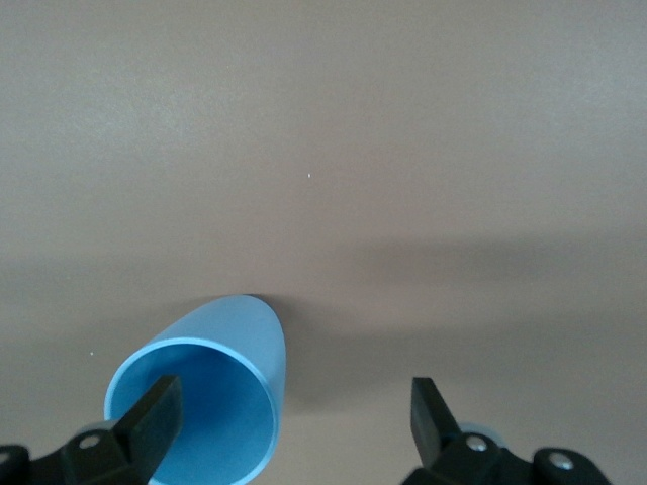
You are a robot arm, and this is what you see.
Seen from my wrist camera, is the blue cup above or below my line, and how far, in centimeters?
Up: 1.7 cm
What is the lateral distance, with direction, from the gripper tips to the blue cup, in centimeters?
Left: 3.0 cm
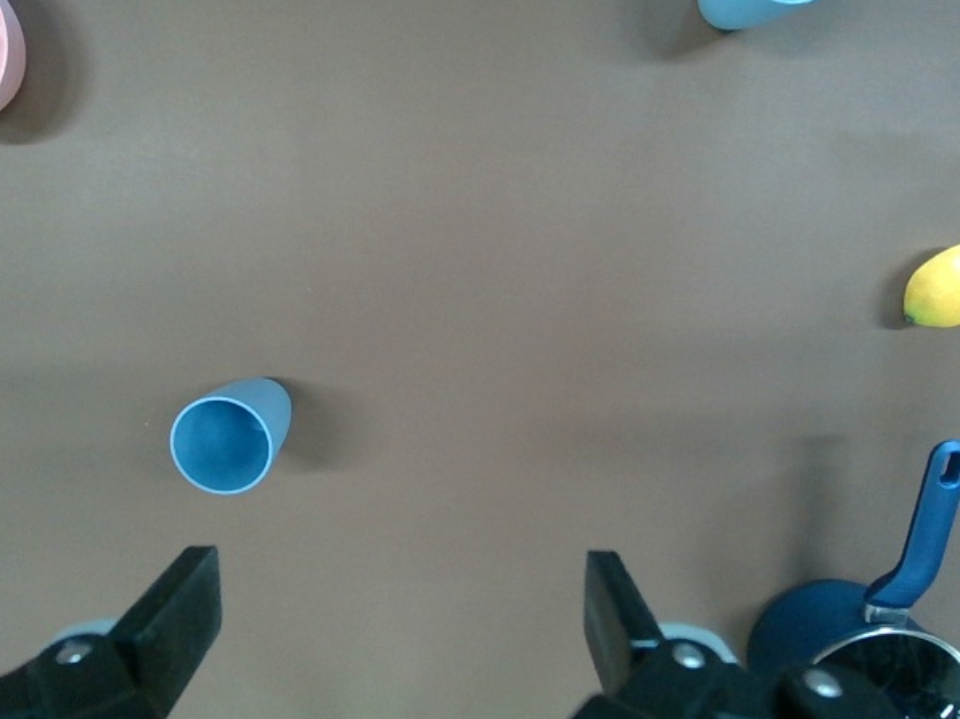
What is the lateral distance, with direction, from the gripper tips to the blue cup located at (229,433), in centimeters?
Left: 17.6 cm
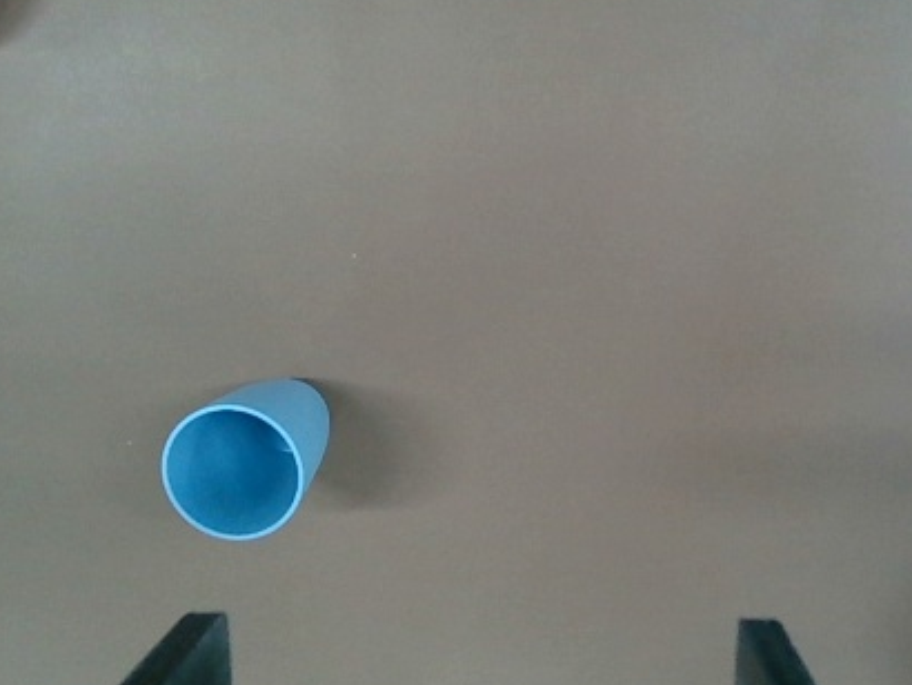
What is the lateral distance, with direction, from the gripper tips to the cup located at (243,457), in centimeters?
Left: 17.6 cm
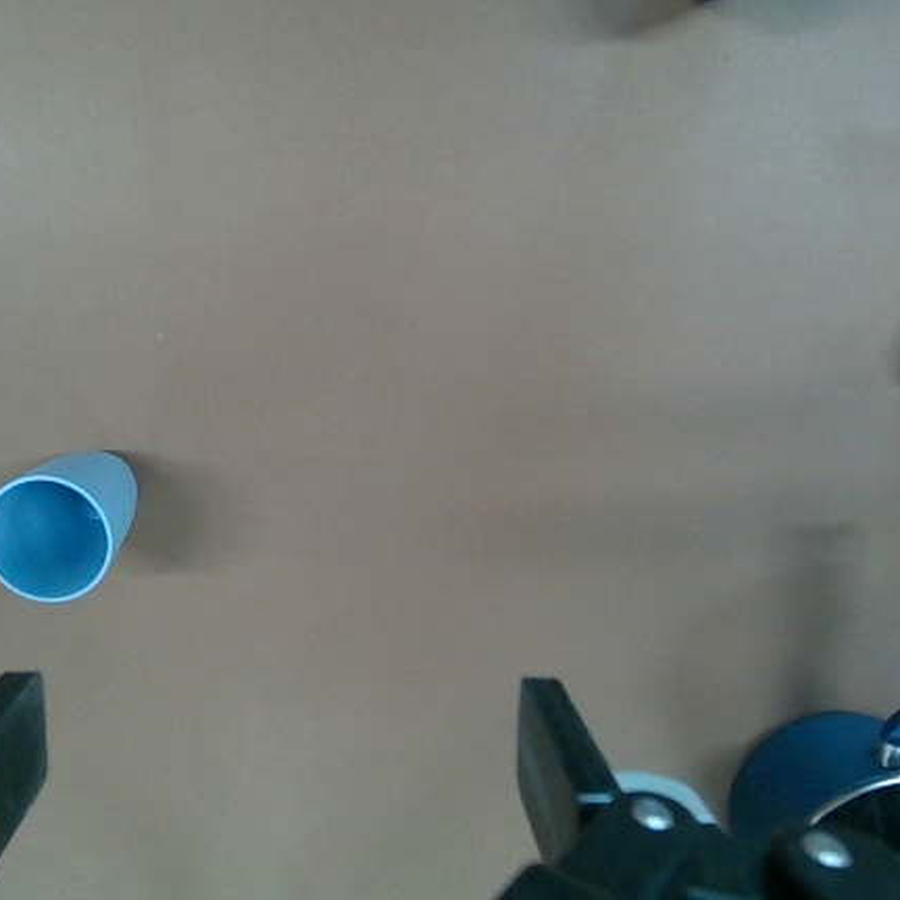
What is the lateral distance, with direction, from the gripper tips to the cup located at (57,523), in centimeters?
Left: 17.5 cm
